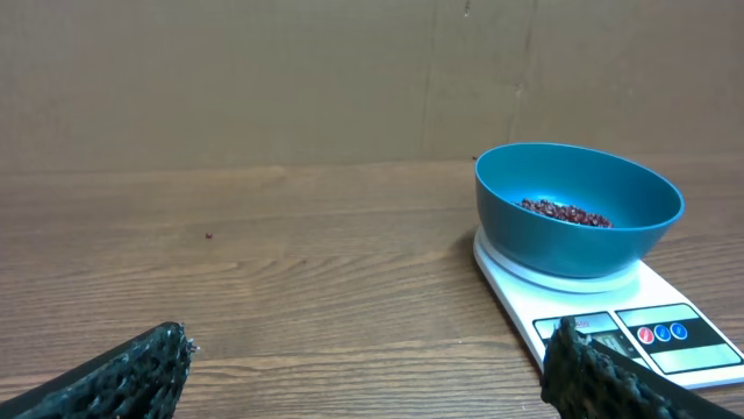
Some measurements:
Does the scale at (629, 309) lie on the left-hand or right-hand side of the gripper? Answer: Right
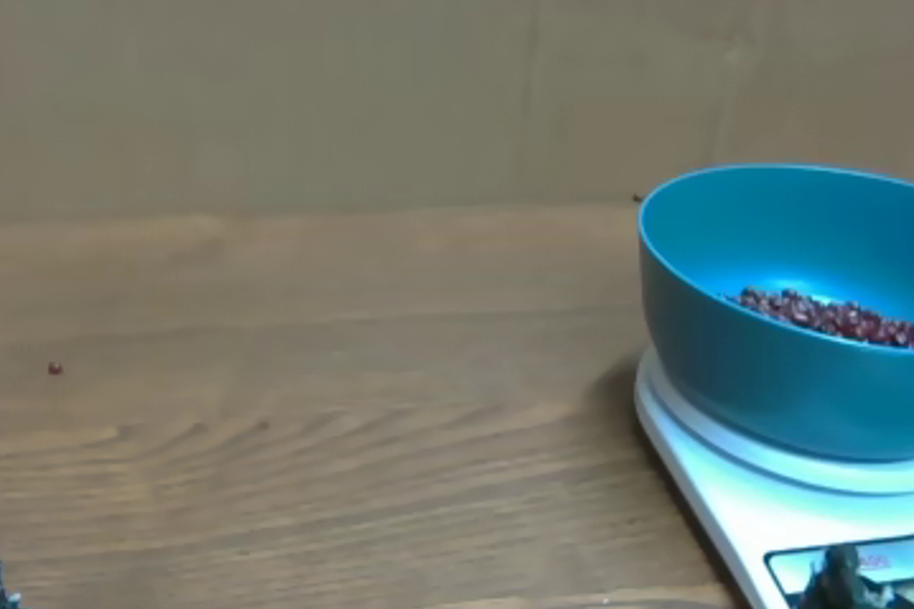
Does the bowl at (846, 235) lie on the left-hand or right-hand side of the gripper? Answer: Right
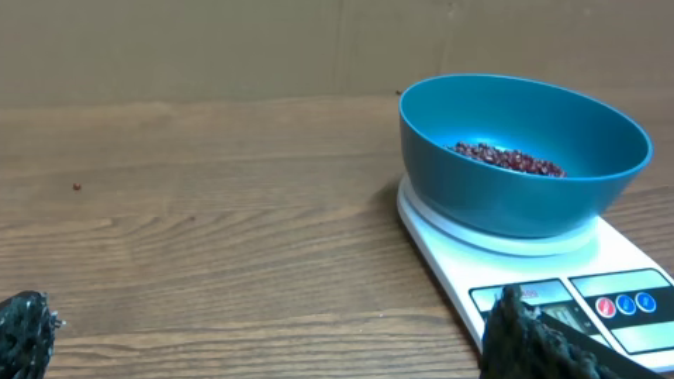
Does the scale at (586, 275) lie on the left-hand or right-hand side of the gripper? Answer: Right
